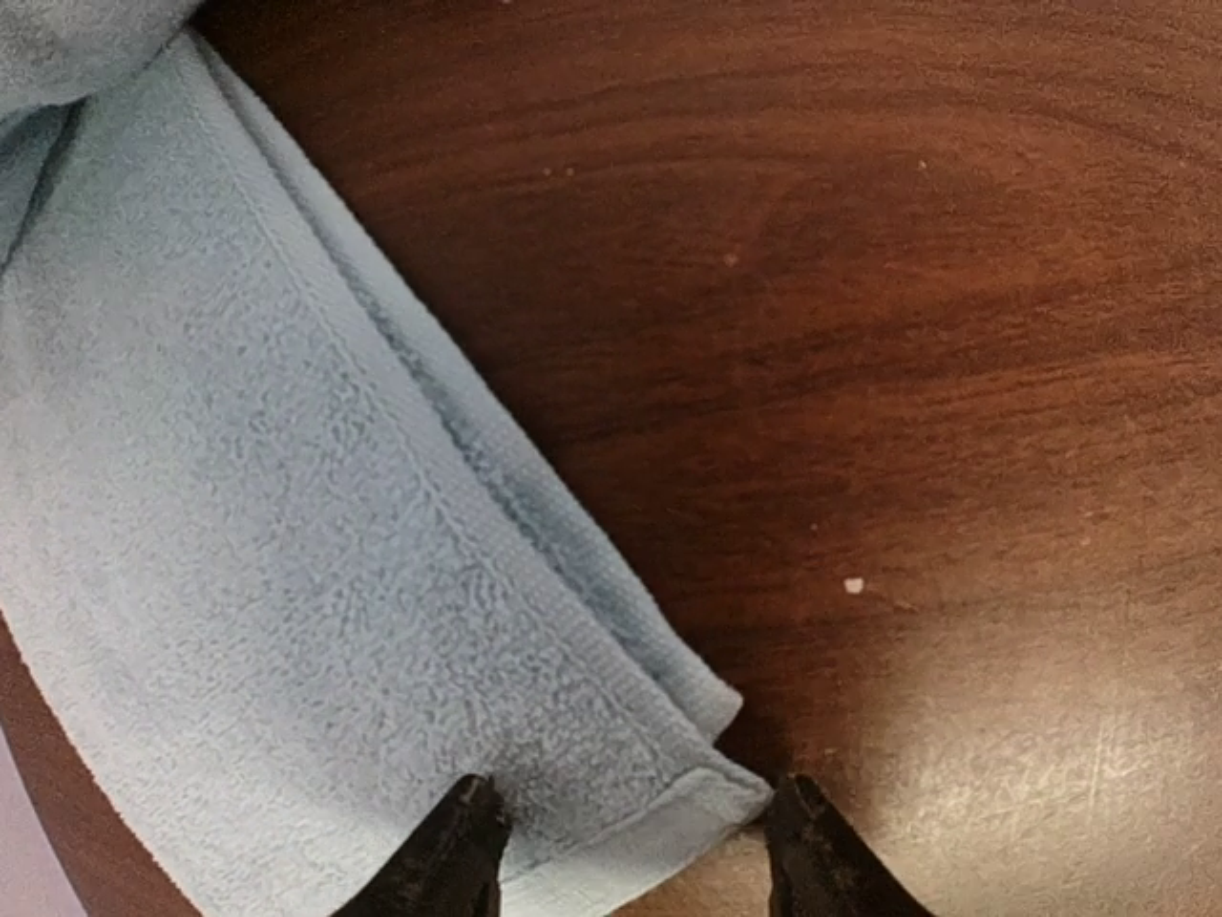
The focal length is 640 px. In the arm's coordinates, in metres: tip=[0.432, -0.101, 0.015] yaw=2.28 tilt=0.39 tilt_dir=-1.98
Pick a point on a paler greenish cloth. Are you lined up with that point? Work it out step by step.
Paler greenish cloth: pixel (308, 593)
Where the gripper would land: (634, 811)
Gap right in the picture ≈ -0.056 m
Gap up in the picture ≈ 0.033 m
Picture right, in the arm's axes = (cos(yaw), sin(yaw)) = (cos(2.28), sin(2.28)) = (-0.651, 0.759)
Picture up, in the arm's axes = (-sin(yaw), cos(yaw)) = (-0.759, -0.651)
Move = gap right × picture right + gap up × picture up = -0.056 × (-0.651, 0.759) + 0.033 × (-0.759, -0.651) = (0.011, -0.064) m
Goal = tip + move = (0.432, -0.101) + (0.011, -0.064) = (0.443, -0.165) m
Distance to move = √(0.011² + (-0.064)²) = 0.065 m
Lined up (within 0.02 m)? 0.065 ≥ 0.02, so no
